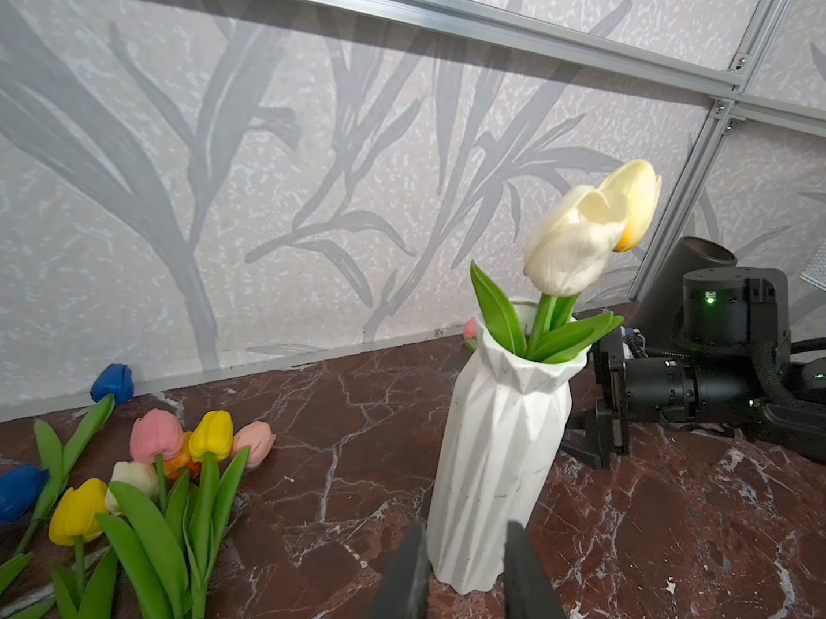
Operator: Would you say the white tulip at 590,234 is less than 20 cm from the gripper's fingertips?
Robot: yes
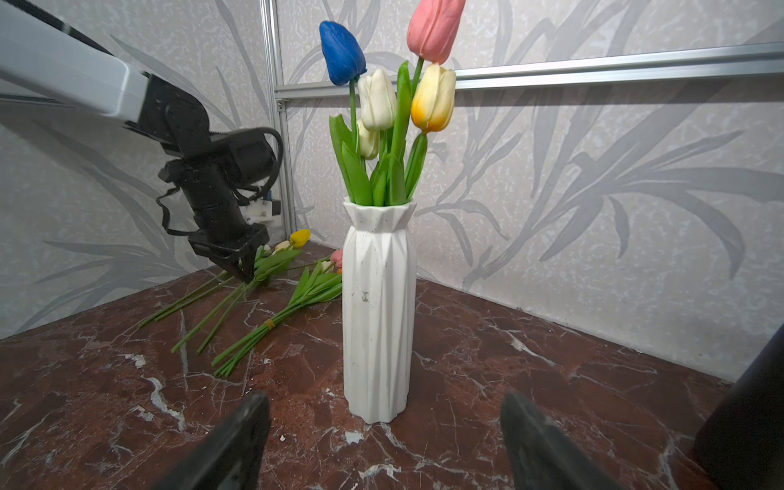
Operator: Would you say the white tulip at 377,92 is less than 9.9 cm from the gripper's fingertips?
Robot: no
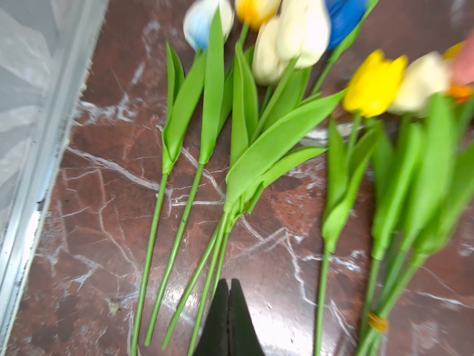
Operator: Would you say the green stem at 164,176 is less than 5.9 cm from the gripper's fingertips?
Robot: no
